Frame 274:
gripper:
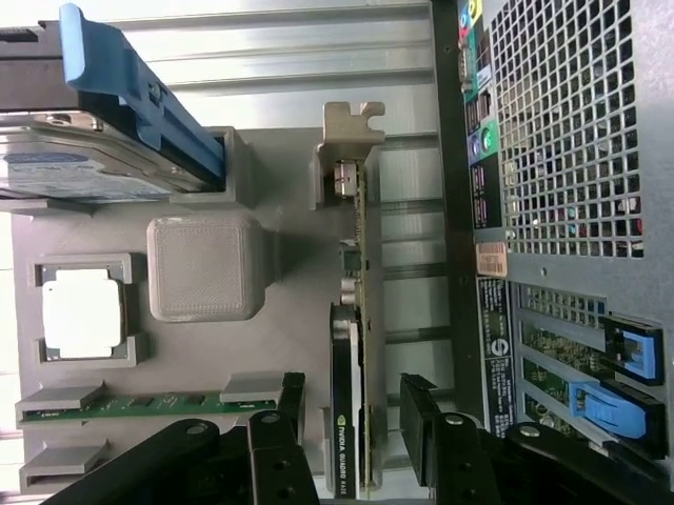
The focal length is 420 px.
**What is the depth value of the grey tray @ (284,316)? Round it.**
Somewhere near 10 inches.

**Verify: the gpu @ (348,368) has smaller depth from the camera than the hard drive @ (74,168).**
No.

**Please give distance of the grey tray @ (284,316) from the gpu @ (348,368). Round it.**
The distance is about 3 inches.

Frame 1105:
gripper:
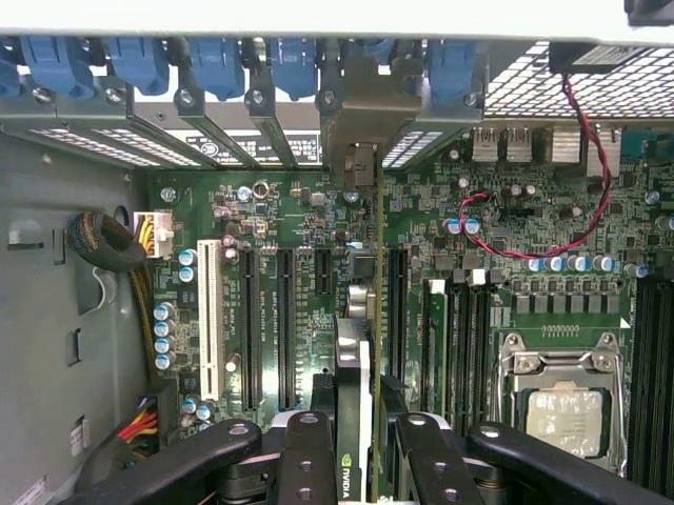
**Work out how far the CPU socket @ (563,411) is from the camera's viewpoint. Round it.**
That's 9 inches.

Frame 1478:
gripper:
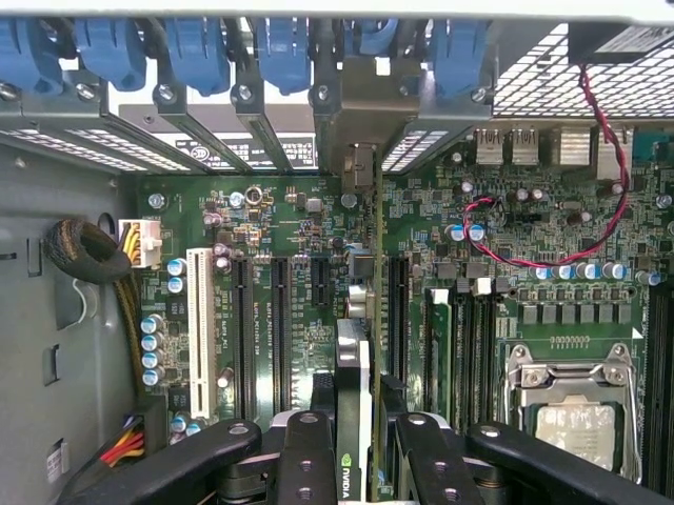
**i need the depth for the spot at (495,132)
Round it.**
About 8 inches.

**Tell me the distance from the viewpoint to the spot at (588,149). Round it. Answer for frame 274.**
The depth is 5 inches.

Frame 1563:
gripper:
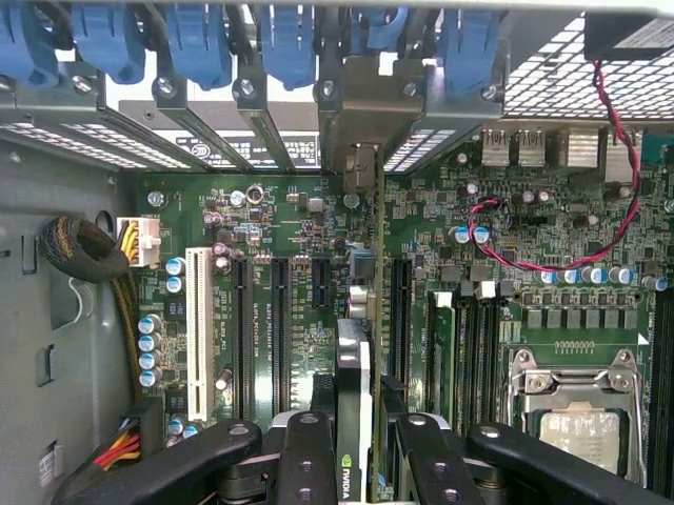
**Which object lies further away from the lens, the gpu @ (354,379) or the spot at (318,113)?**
The gpu @ (354,379) is farther.

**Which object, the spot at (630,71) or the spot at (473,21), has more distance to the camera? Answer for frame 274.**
I think the spot at (473,21).

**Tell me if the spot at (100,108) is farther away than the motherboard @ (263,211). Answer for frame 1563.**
No.

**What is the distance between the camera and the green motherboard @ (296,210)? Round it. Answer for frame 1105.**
The camera is 9 inches from the green motherboard @ (296,210).

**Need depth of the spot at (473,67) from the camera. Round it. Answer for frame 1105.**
4 inches.

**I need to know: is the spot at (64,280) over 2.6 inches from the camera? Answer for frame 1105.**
Yes.

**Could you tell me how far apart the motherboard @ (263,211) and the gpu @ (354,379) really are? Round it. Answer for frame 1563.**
I'd say 4 inches.

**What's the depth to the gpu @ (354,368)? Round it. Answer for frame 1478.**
It's 5 inches away.

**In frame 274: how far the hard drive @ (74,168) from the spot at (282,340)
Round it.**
Looks like 6 inches.

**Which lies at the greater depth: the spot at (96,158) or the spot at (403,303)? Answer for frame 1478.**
Probably the spot at (403,303).

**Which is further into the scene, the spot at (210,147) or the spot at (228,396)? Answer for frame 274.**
The more distant is the spot at (228,396).

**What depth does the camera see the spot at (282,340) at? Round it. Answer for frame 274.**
Roughly 10 inches from the viewpoint.

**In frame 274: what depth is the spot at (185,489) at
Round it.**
Looks like 3 inches.

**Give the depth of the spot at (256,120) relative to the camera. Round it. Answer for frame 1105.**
Roughly 5 inches.

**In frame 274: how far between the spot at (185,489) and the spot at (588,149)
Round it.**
6 inches

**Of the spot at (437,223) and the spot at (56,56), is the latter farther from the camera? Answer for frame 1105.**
No.

